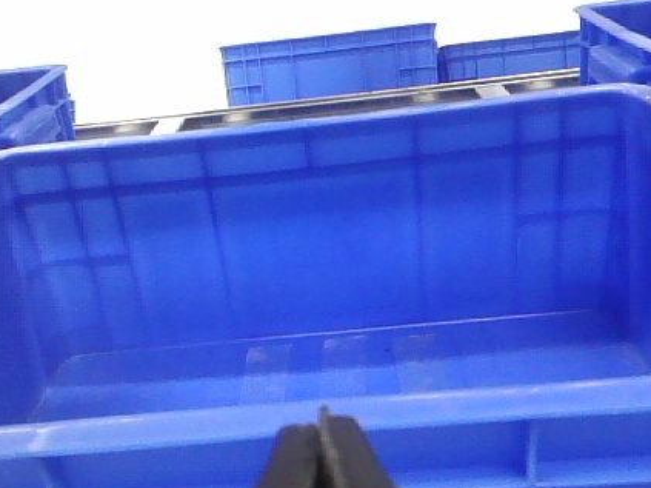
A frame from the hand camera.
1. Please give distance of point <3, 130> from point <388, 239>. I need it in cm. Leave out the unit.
33.9
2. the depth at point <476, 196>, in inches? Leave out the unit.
19.6
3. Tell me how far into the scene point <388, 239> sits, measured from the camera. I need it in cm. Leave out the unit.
51.1
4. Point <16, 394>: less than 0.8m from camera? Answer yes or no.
yes
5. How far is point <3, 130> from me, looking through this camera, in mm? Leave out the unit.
623
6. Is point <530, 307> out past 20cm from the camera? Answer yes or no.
yes
